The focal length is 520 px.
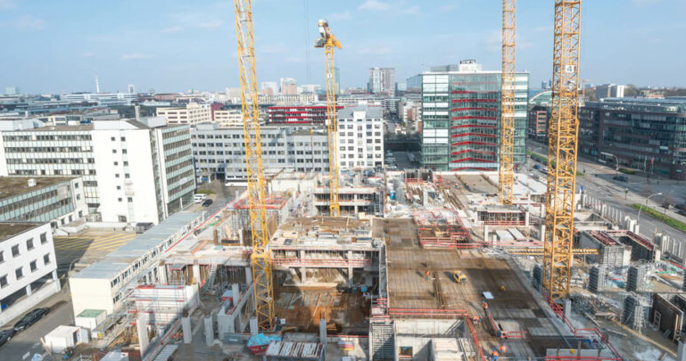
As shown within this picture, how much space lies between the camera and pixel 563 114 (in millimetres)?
35661

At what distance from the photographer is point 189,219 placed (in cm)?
5496

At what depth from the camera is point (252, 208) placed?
38.5 meters

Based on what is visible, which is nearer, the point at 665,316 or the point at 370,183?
the point at 665,316

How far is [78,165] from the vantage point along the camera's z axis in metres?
70.2

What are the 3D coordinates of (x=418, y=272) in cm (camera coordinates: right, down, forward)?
(574, 698, 3854)

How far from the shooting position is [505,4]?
67719mm

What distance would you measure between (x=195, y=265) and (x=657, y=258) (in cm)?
3919

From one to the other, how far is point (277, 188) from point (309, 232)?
1958 centimetres

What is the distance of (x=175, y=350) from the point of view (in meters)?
31.4

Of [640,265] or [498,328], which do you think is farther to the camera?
[640,265]

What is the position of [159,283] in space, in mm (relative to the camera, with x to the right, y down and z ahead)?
(-14772, 8307, 41554)

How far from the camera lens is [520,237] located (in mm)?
49353

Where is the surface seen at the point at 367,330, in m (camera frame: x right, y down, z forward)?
(1.81, 11.24, 37.99)

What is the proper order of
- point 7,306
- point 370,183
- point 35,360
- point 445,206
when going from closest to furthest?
1. point 35,360
2. point 7,306
3. point 445,206
4. point 370,183

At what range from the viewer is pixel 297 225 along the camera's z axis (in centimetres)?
5327

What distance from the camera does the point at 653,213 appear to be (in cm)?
6683

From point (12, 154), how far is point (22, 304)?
38.8 meters

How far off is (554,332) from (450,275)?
394 inches

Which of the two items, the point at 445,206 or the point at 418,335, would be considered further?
the point at 445,206

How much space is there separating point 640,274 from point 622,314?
4636 mm

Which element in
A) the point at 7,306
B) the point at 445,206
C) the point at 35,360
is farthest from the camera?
the point at 445,206

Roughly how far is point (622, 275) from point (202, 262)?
112 feet
